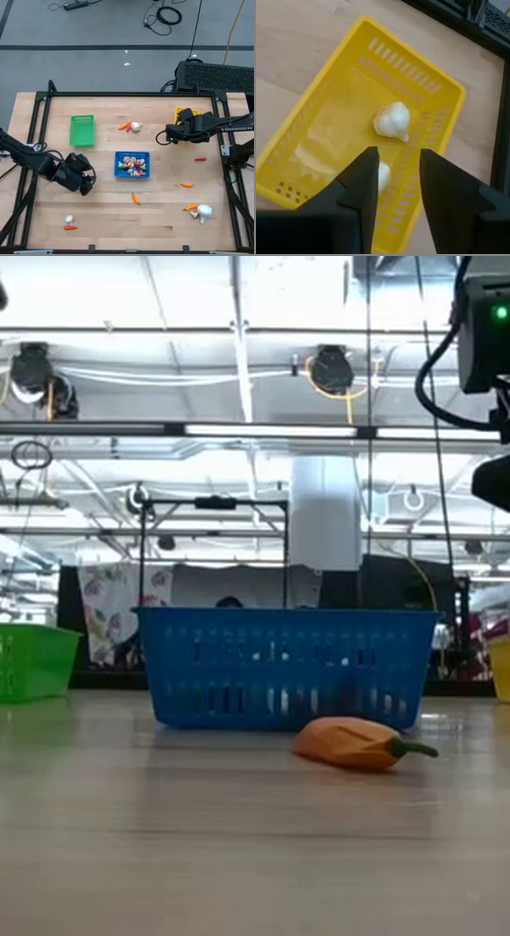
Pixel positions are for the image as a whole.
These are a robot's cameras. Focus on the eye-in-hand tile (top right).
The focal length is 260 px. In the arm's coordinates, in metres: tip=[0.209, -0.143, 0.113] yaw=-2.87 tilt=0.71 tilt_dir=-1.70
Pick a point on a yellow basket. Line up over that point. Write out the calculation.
Yellow basket: at (359, 135)
Spot straight below the gripper: (342, 173)
Error right in the picture ≈ 0.014 m
Error up in the picture ≈ 0.036 m
Picture right, in the arm's axes = (cos(yaw), sin(yaw)) = (cos(-2.87), sin(-2.87)) = (-0.963, -0.268)
Picture up, in the arm's axes = (-sin(yaw), cos(yaw)) = (0.268, -0.963)
Move = error right · picture right + error up · picture up = 0.014 · (-0.963, -0.268) + 0.036 · (0.268, -0.963) = (-0.004, -0.038) m
Goal = tip + move = (0.209, -0.143) + (-0.004, -0.038) = (0.205, -0.181) m
Length of the move = √((-0.004)² + (-0.038)²) = 0.038 m
Already lined up (within 0.02 m)? 0.038 ≥ 0.02, so no
